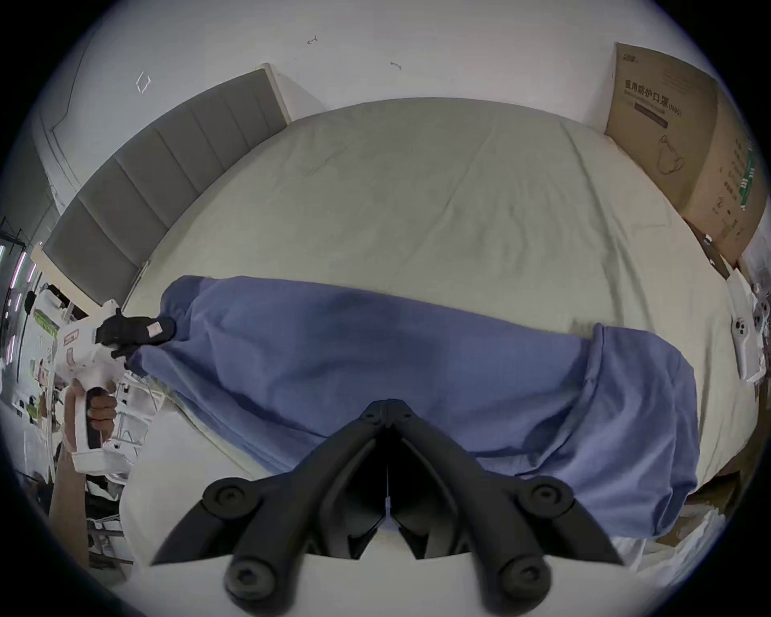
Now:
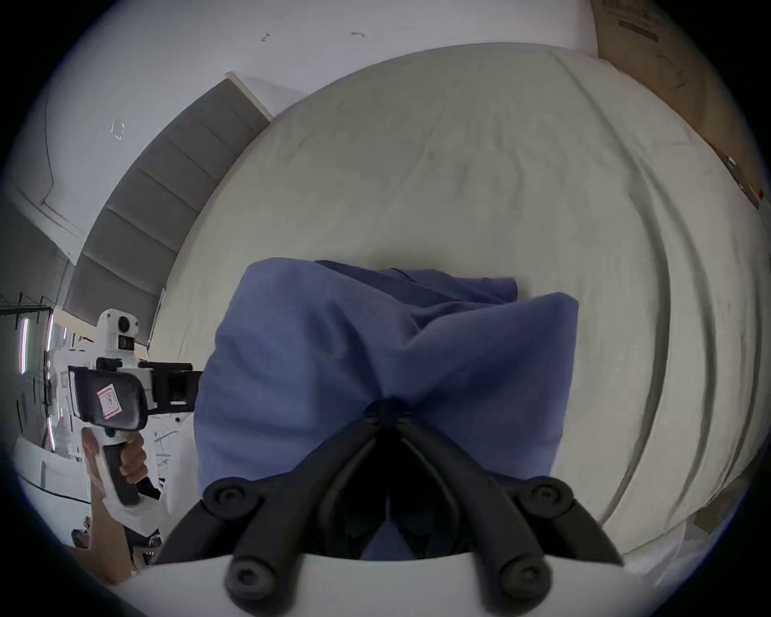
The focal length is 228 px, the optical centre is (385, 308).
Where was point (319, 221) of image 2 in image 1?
[346, 244]
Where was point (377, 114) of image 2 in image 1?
[406, 155]
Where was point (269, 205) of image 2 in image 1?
[288, 212]
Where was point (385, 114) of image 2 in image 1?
[414, 157]
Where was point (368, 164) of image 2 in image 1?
[397, 203]
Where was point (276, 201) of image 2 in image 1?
[297, 211]
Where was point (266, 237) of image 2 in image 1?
[283, 243]
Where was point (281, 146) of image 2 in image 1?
[303, 155]
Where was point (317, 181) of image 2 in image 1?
[344, 204]
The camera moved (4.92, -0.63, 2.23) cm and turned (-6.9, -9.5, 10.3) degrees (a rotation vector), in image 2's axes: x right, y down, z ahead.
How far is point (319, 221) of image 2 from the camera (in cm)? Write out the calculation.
In image 1: (346, 244)
Lens distortion: small
Corrected for the turn = (346, 244) rotated by (6.9, 9.5, -10.3) degrees = (370, 220)
Disparity in x = 370 - 319 = 51 px
Pixels from centre = 370 - 385 = -15 px
Depth = (focal length * move right - pixels from centre * move ahead) / disparity = (228 * 4.92 - (-15) * 2.23) / 51 = (1121.76 - (-33.45)) / 51 = 1155.21 / 51 = 22.7 cm
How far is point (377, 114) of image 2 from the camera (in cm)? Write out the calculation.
In image 1: (406, 155)
Lens distortion: too large to triangulate
Estimated depth ~ 27.4 cm
